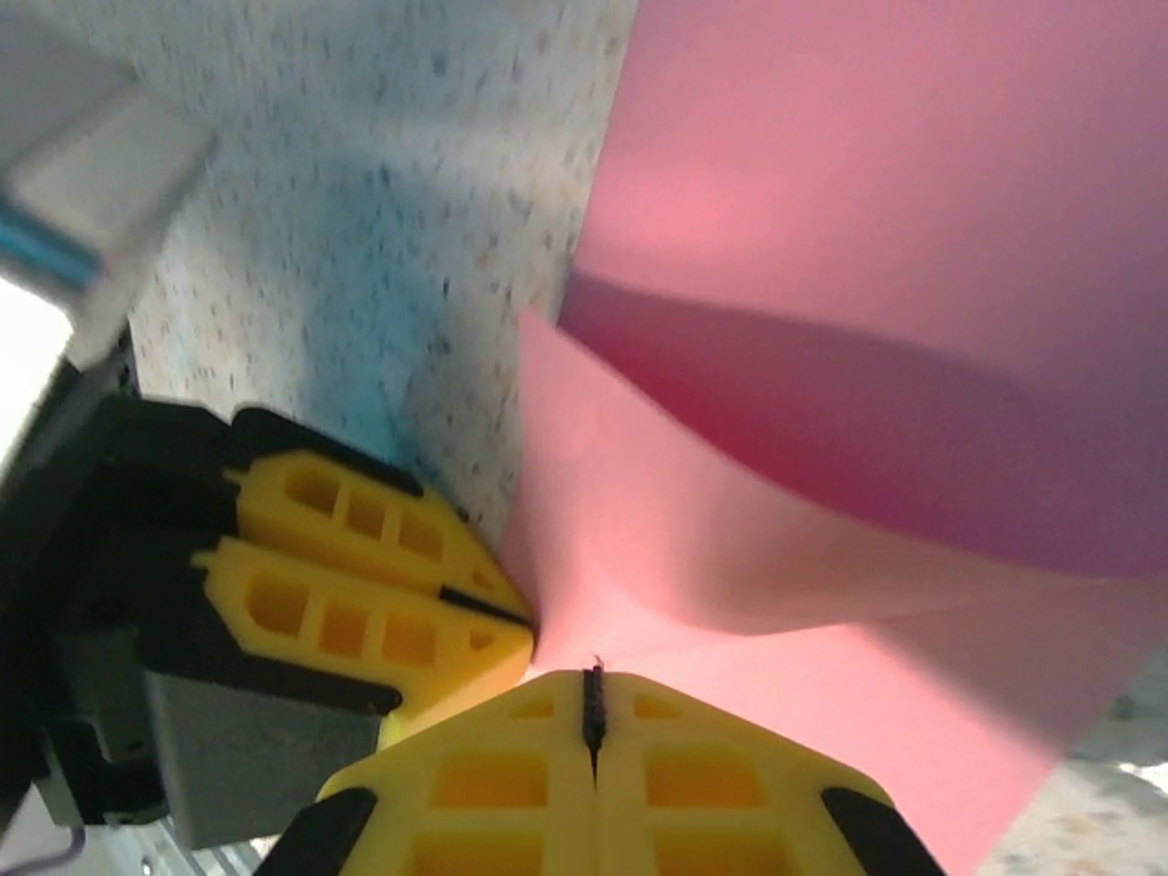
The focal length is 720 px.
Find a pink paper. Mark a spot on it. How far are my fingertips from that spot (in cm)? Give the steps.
Where the fingertips would meet: pixel (597, 710), depth: about 9.3 cm
Pink paper: pixel (959, 703), depth: about 9.7 cm
Ahead = object depth - fingertip depth = 9.7 - 9.3 = 0.4 cm
Right of the fingertips: about 5.0 cm
Down from the fingertips: about 0.1 cm
Total distance = sqrt(ahead^2 + right^2 + down^2) = sqrt(0.4^2 + 5.0^2 + 0.1^2) = 5.0 cm
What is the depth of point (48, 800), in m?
0.120
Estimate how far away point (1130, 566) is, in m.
0.082
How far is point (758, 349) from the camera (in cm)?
10.6
